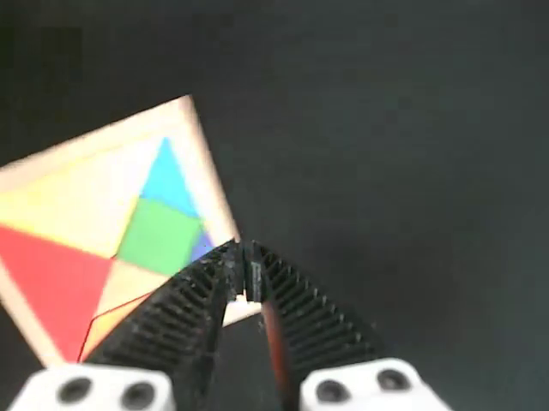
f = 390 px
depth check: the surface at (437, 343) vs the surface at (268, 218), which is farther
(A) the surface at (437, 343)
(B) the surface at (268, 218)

(A)

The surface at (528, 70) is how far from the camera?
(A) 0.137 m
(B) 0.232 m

(B)

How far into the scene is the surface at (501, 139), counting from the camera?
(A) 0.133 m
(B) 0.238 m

(B)

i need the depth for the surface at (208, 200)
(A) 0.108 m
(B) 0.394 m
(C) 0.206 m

(C)

